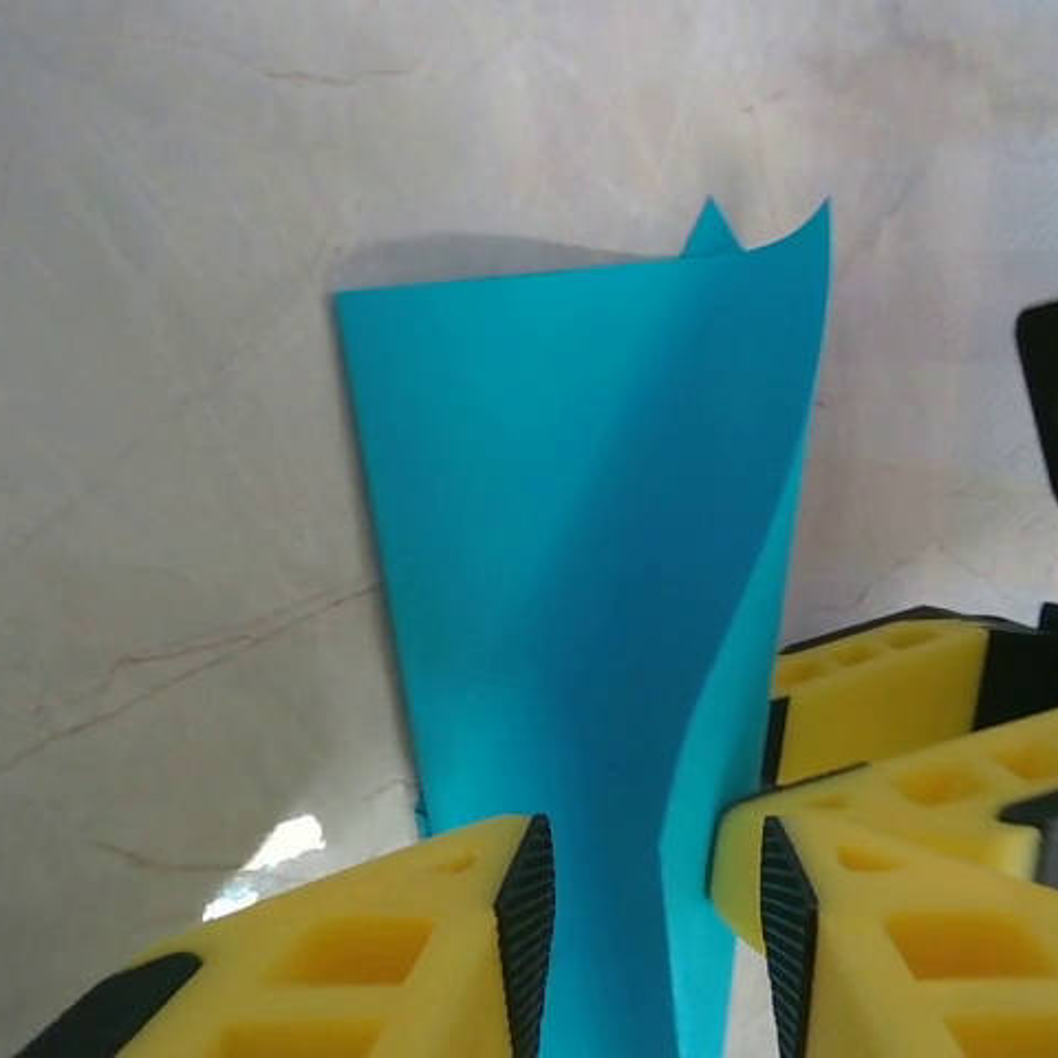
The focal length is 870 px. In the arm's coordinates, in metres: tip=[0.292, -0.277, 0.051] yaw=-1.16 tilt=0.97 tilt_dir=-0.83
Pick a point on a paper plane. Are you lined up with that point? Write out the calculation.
Paper plane: pixel (585, 552)
Going straight down, the gripper lands at: (467, 785)
Error right in the picture ≈ 0.020 m
Error up in the picture ≈ 0.027 m
Picture right, in the arm's axes = (cos(yaw), sin(yaw)) = (cos(-1.16), sin(-1.16)) = (0.399, -0.917)
Picture up, in the arm's axes = (-sin(yaw), cos(yaw)) = (0.917, 0.399)
Move = error right × picture right + error up × picture up = 0.020 × (0.399, -0.917) + 0.027 × (0.917, 0.399) = (0.033, -0.008) m
Target = tip + move = (0.292, -0.277) + (0.033, -0.008) = (0.325, -0.285) m
Distance to move = √(0.033² + (-0.008)²) = 0.034 m
Lined up (within 0.02 m)? 0.034 ≥ 0.02, so no
